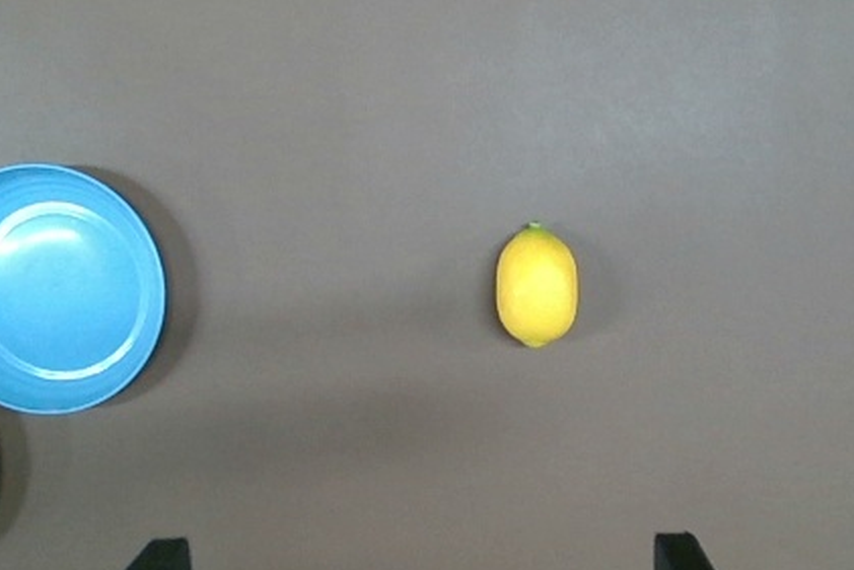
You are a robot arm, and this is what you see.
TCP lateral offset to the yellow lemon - right 5.8 centimeters
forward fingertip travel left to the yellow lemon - 40.5 centimeters
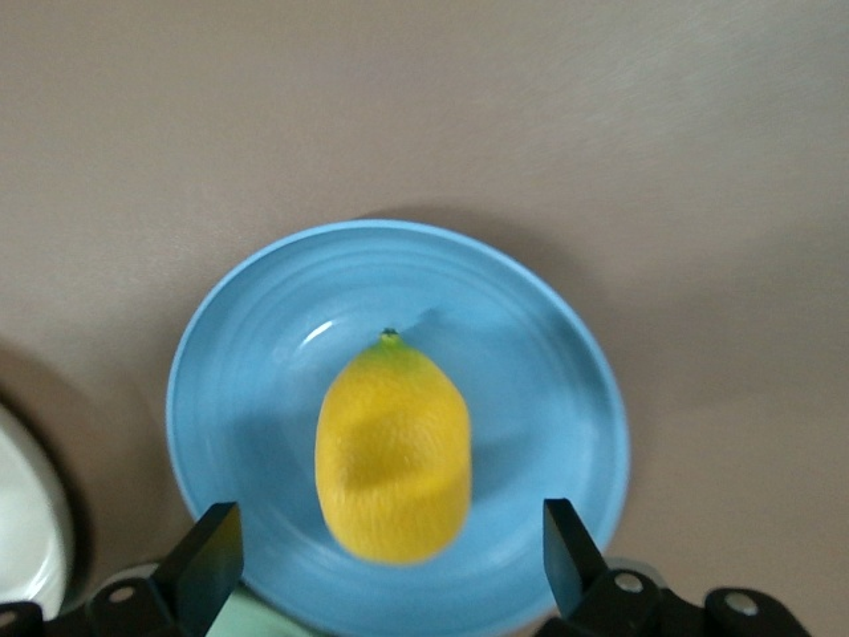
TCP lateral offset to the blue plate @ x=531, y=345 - right 5.4 centimeters
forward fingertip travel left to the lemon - 1.3 centimeters
